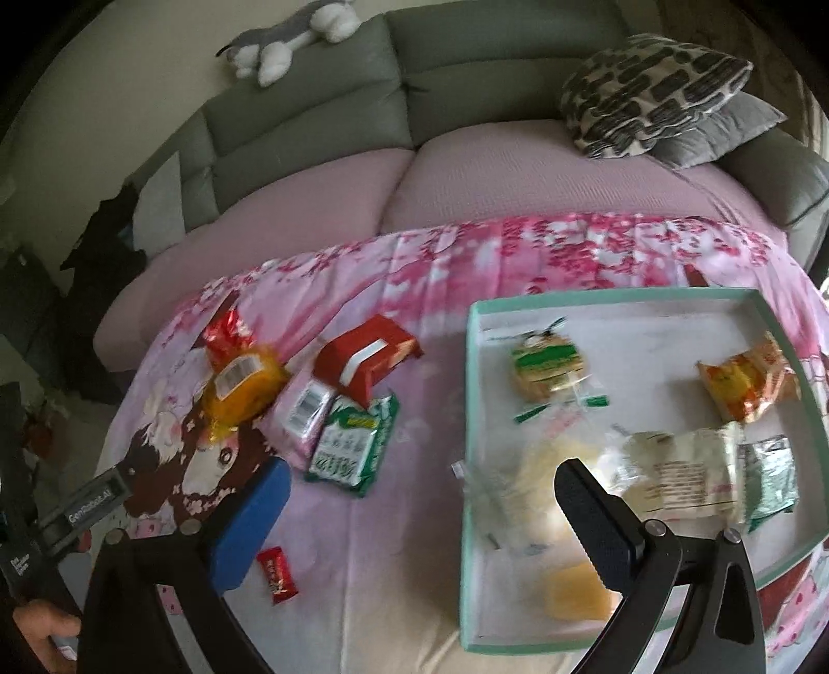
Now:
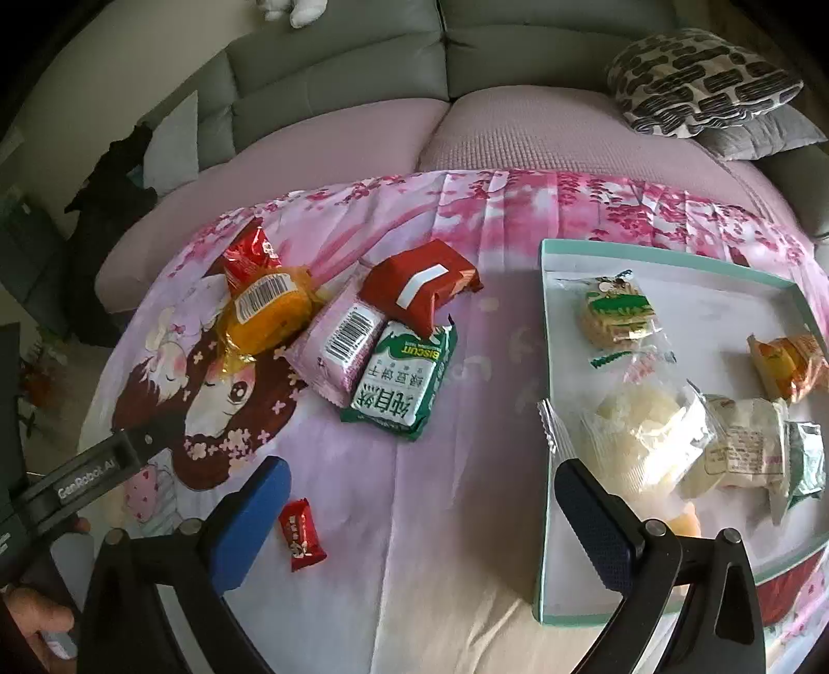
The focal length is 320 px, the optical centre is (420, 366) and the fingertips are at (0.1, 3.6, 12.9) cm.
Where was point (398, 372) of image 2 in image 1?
[345, 441]
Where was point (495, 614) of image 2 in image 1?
[439, 641]
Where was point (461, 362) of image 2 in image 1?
[403, 425]
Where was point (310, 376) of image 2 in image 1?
[278, 445]
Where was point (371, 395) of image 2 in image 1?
[324, 461]
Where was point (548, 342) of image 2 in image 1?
[469, 408]
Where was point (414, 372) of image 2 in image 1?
[357, 440]
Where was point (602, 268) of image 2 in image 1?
[536, 320]
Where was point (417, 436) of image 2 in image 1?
[364, 493]
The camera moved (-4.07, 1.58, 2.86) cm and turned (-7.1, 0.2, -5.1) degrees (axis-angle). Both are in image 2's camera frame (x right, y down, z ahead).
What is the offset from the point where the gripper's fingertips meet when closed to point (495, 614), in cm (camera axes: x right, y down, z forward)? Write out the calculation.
Match in image 1: (439, 641)
Lens distortion: too large to triangulate
Depth ≈ 12.1 cm
Right of the camera ≈ 3.7 cm
Down from the camera ≈ 12.4 cm
Offset = (right, down, depth) - fingertips = (3.7, 12.4, 12.1) - (0.1, 3.6, 12.9) = (3.6, 8.8, -0.8) cm
Between the fingers? no
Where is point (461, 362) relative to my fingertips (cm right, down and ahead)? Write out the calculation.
Match in image 1: (403, 425)
Lens distortion: small
With the camera's turn undone = (403, 425) rotated by (7.1, -0.2, 5.1) degrees = (399, 383)
Shift in x = 399 - 461 = -62 px
Pixels from centre = 399 - 420 = -21 px
Depth = (focal length * move right - pixels from centre * move ahead) / shift = (320 * (-4.07) - (-21) * 2.86) / (-62) = (-1302.4 - (-60.06)) / (-62) = -1242.34 / (-62) = 20.0 cm
Right of the camera = (x - centre x) * depth / focal length = (461 - 420) * 20.0 / 320 = 2.6 cm
Down from the camera = (y - centre y) * depth / focal length = (362 - 366) * 20.0 / 320 = -0.2 cm
Offset = (right, down, depth) - fingertips = (2.6, -0.2, 20.0) - (0.1, 3.6, 12.9) = (2.5, -3.8, 7.1) cm
Between the fingers? no
